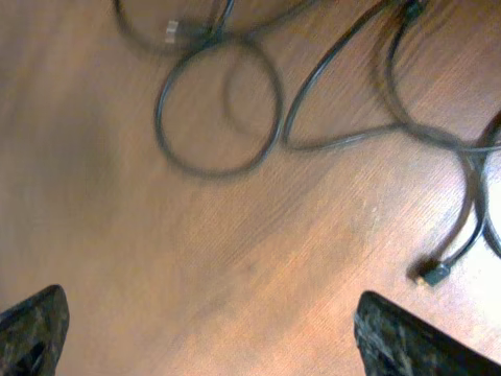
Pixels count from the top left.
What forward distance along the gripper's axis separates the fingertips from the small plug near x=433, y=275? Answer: 16.7 cm forward.
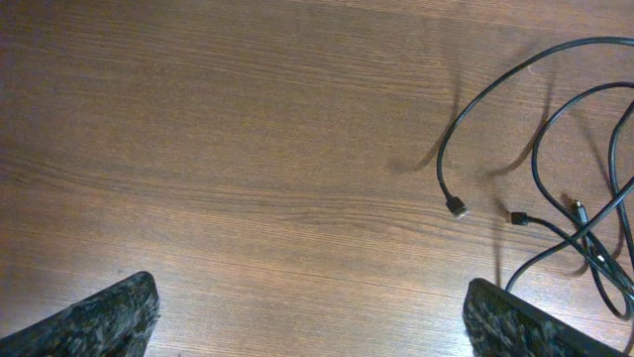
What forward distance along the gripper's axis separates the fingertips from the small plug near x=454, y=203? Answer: 26.0 cm forward.
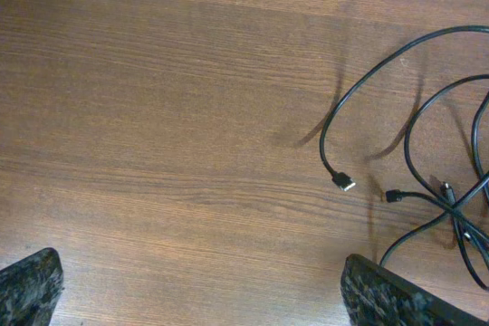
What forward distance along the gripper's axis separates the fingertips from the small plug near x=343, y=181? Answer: 26.5 cm forward.
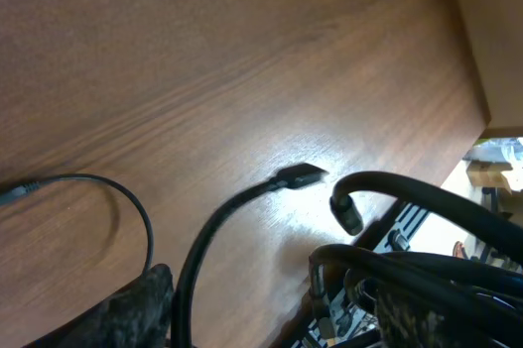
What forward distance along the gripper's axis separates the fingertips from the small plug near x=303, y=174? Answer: 34.3 cm forward.
